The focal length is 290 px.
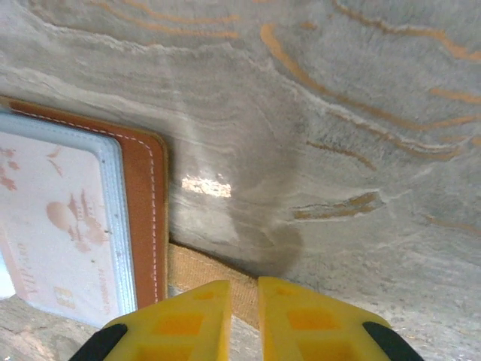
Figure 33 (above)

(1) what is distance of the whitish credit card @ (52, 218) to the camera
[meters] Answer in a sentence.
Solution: Measured from the camera, the whitish credit card @ (52, 218) is 0.103 meters away.
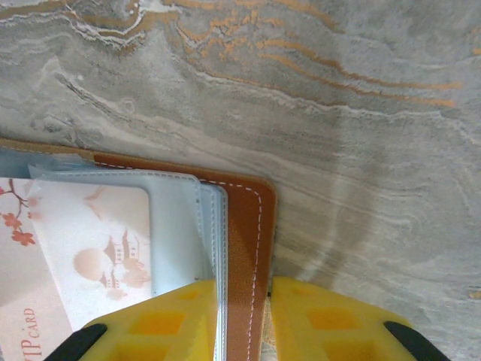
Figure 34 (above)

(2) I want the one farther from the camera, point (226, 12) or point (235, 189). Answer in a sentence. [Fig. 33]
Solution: Comparing how far point (226, 12) and point (235, 189) are from the camera, the farther is point (235, 189).
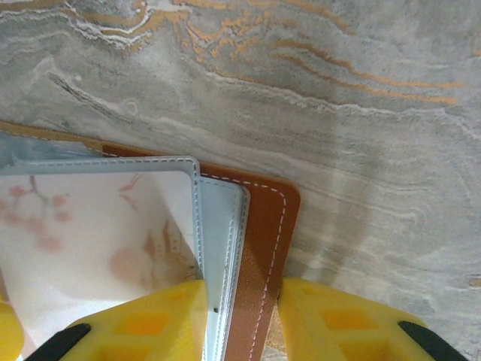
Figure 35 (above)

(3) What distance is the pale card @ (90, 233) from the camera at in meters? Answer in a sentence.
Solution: The pale card @ (90, 233) sits 0.089 meters from the camera.
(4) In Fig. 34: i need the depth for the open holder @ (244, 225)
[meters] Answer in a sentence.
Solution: The camera sees the open holder @ (244, 225) at a depth of 0.083 meters.
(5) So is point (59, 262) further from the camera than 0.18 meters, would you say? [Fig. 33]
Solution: No.
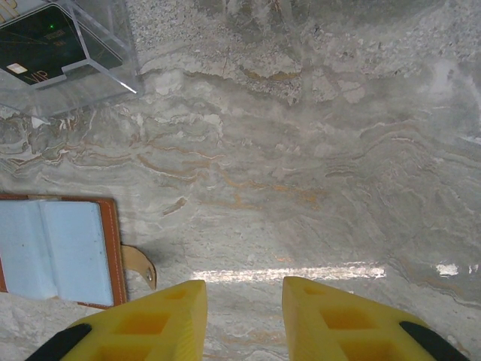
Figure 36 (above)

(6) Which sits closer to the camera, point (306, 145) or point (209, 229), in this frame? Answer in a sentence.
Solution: Of point (306, 145) and point (209, 229), the camera is closer to point (306, 145).
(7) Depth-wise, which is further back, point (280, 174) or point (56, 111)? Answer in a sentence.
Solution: Comparing point (280, 174) with point (56, 111), the object at greater depth is point (56, 111).
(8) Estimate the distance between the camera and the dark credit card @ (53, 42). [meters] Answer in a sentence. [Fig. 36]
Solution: The distance between the lens and the dark credit card @ (53, 42) is 0.190 meters.
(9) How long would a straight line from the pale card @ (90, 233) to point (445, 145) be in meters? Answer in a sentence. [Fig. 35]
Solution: In the real scene, the pale card @ (90, 233) and point (445, 145) are separated by 0.100 meters, point to point.
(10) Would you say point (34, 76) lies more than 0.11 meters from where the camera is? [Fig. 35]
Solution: No.
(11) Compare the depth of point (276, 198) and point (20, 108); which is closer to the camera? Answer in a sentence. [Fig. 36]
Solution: Of the two, point (276, 198) and point (20, 108), the one nearest the camera is point (276, 198).
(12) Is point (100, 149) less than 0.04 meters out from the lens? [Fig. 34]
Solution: No.
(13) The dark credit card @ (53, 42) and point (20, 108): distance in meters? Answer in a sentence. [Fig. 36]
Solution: In the real scene, the dark credit card @ (53, 42) and point (20, 108) are separated by 0.099 meters, point to point.
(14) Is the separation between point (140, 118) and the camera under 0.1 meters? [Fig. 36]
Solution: No.
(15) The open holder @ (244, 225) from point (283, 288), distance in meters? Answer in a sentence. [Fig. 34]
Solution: A straight line from the open holder @ (244, 225) to point (283, 288) would be 0.021 meters long.
